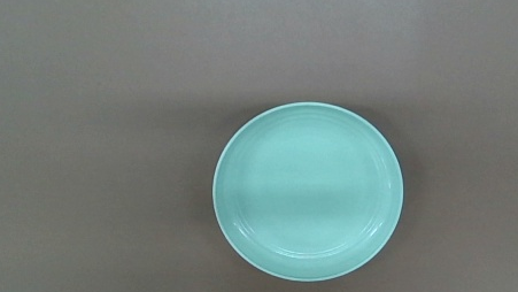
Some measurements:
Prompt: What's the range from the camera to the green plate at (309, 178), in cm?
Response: 48.3 cm

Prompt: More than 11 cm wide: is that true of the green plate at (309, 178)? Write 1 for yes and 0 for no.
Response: 1

